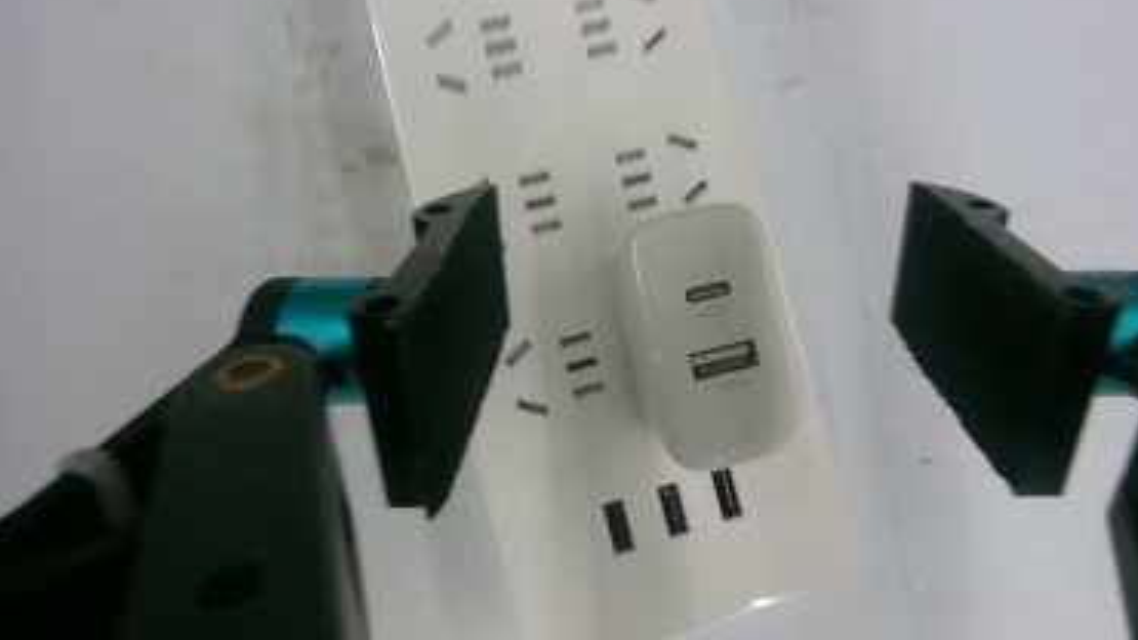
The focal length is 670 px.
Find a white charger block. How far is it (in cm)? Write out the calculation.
Location: (715, 333)
Endpoints: (680, 212), (734, 462)
Apparent size = √((734 - 680)² + (462 - 212)²) = 256 px
Real size ≈ 6.1 cm
Distance from the camera = focal length × real size / apparent size = 670 × 6.1 / 256 = 16.0 cm
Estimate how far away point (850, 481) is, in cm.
19.8
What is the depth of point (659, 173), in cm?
17.0
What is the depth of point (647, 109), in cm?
17.2
